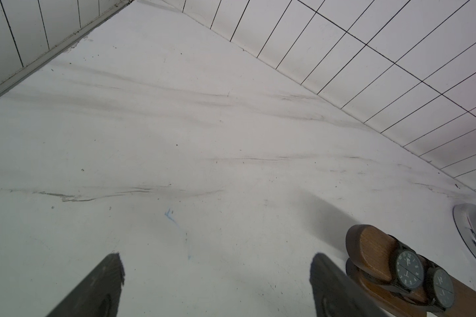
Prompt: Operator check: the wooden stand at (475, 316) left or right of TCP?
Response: right

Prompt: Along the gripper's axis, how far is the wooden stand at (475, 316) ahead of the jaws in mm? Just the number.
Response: 88

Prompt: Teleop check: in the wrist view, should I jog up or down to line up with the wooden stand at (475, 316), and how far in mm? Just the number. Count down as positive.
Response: 221

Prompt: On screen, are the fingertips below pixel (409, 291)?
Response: no

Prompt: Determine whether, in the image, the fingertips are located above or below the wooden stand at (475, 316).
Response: above

